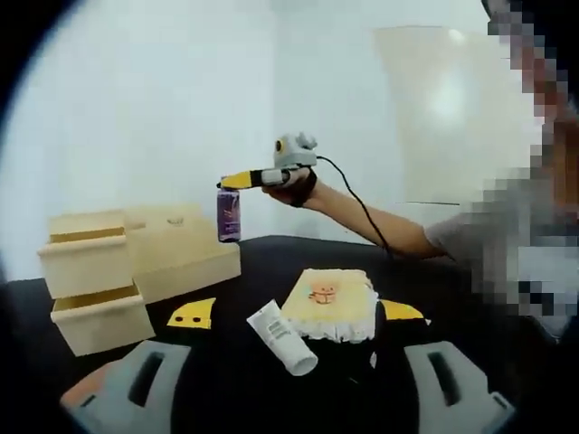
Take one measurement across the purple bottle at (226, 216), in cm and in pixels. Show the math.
Physical span ≈ 3.9 cm
Edges: (217, 216), (240, 216)
Apparent span = 240 - 217 = 23 px
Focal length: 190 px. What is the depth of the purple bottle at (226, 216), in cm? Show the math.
Distance from the camera = focal length · physical span / apparent span = 190 · 3.9 / 23 = 32.2 cm
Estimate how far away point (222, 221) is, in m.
0.303
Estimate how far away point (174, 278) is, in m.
0.249
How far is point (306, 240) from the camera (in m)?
0.684
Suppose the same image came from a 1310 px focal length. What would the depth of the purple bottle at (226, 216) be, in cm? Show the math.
Distance from the camera = focal length · physical span / apparent span = 1310 · 3.9 / 23 = 222.1 cm
